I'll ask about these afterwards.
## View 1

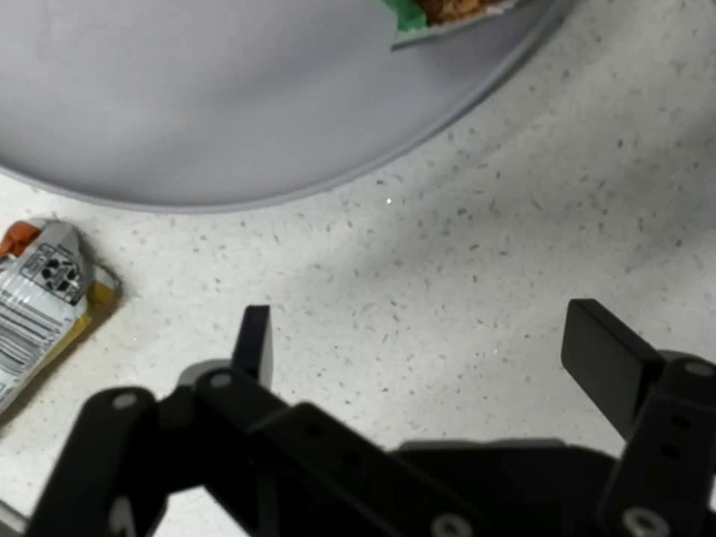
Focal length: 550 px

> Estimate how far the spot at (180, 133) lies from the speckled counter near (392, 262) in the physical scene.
8.9 centimetres
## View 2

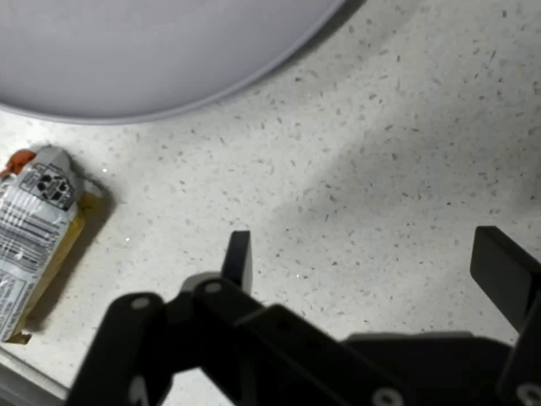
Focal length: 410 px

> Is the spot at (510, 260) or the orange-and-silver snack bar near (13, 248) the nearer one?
the spot at (510, 260)
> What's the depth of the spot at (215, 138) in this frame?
18.8 centimetres
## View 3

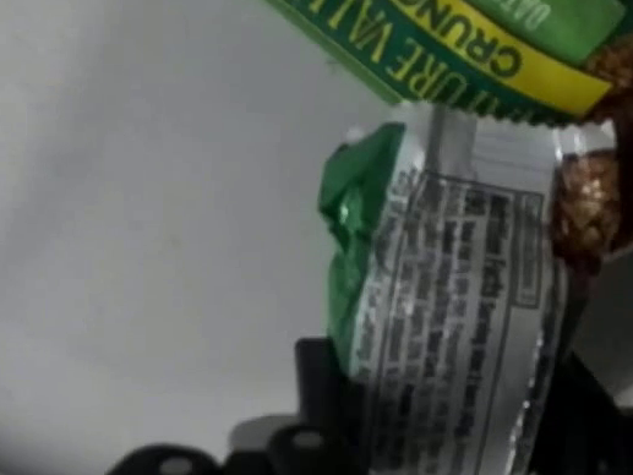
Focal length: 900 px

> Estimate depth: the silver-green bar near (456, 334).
14.2 centimetres
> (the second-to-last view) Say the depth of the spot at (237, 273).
12.8 centimetres
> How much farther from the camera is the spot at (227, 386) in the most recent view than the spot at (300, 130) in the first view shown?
3.4 centimetres
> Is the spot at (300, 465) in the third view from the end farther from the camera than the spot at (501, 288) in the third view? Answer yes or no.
no
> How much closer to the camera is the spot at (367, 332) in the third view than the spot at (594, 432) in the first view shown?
10.5 centimetres
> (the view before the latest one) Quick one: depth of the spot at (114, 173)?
20.1 centimetres
